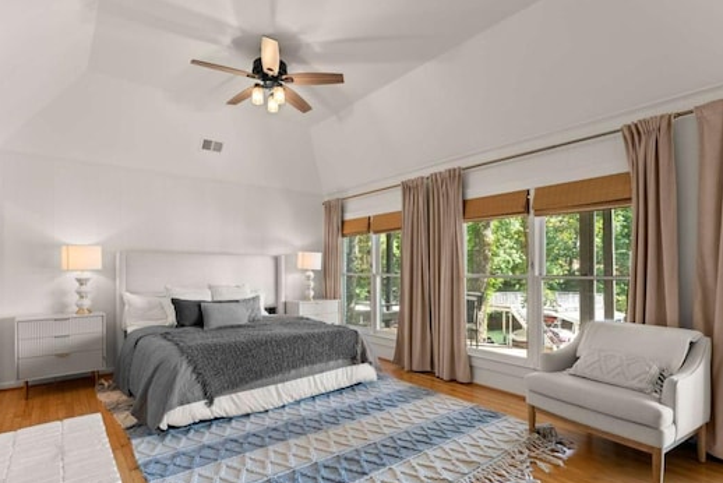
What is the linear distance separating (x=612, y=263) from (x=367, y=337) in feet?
10.6

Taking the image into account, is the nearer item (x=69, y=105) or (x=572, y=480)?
(x=572, y=480)

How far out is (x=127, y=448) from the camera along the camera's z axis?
8.38ft

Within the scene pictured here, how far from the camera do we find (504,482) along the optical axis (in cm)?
227

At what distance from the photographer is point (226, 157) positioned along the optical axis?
5223 millimetres

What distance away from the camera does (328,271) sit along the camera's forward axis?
247 inches

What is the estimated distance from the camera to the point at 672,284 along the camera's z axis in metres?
2.92

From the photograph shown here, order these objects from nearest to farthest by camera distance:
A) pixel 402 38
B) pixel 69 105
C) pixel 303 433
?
pixel 303 433 < pixel 402 38 < pixel 69 105

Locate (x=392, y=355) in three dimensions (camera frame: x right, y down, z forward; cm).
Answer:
(40, 152, 524)

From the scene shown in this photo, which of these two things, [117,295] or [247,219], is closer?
[117,295]

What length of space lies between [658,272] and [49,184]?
5.73 m

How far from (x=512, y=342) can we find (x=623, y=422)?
1747 millimetres

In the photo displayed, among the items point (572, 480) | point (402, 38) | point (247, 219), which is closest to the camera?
point (572, 480)

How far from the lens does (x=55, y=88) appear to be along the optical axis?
3639 mm

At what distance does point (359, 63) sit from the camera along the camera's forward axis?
151 inches

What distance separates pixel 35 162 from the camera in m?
4.15

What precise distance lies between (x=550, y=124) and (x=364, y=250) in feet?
10.2

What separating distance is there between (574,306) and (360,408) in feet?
7.10

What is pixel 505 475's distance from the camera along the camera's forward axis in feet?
7.70

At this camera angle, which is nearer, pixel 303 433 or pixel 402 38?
pixel 303 433

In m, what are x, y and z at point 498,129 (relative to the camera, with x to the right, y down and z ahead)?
(1.31, -1.07, 3.99)

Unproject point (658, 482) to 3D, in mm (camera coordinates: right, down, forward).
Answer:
(1644, 1345, 2227)

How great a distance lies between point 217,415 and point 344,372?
1267 mm
